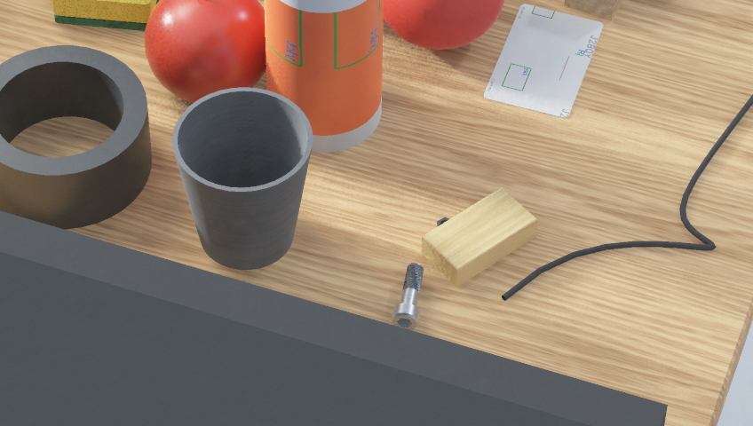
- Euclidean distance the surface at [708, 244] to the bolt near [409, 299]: 0.18 m.
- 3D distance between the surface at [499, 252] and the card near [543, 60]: 0.16 m.
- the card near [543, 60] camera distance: 1.60 m.
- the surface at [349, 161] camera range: 1.55 m.
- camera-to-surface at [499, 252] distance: 1.50 m.
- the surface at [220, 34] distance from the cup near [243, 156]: 0.08 m.
